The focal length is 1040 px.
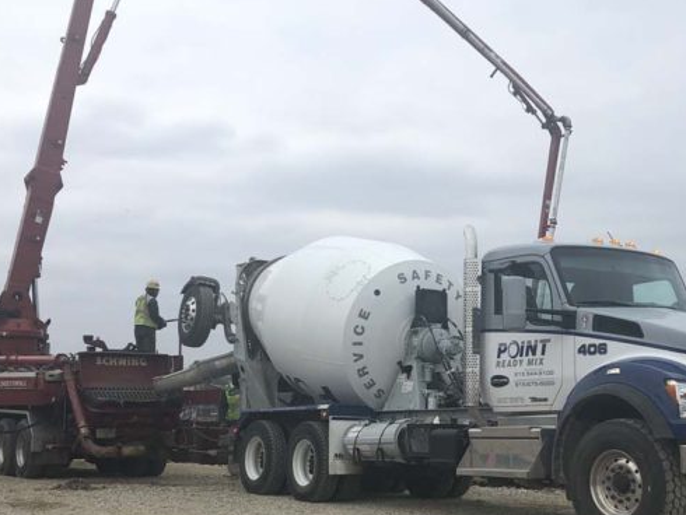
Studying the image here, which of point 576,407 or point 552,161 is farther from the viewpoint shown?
point 552,161

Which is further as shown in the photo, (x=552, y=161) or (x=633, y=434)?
(x=552, y=161)

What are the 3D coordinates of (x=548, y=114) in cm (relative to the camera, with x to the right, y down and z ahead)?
(362, -252, 1831)

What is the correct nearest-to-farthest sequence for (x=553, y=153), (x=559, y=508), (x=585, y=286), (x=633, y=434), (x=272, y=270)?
(x=633, y=434)
(x=585, y=286)
(x=559, y=508)
(x=272, y=270)
(x=553, y=153)

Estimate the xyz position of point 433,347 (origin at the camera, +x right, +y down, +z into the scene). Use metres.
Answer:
(1.08, 1.08, 12.37)

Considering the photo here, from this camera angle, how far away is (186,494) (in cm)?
1448

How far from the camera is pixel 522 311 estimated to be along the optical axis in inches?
408

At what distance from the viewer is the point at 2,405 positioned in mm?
17466

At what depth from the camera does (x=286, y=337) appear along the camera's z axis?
14.1 m

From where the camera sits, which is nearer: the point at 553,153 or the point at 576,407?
the point at 576,407

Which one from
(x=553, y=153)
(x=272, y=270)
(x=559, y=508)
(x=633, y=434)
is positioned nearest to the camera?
(x=633, y=434)

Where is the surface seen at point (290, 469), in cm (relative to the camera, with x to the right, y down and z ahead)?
(-70, 283, 1384)

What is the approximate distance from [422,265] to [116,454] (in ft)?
21.6

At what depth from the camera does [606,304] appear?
10.1 metres

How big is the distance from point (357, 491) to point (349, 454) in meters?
0.87

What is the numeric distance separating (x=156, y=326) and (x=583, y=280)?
9111 mm

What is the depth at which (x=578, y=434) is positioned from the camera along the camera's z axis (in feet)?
30.5

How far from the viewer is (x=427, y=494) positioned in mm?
14023

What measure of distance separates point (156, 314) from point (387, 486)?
5.43 metres

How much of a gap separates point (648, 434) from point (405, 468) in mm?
5591

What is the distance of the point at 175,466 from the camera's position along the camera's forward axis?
2109 cm

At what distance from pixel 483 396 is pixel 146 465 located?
920 cm

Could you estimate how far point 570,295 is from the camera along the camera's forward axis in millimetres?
10147
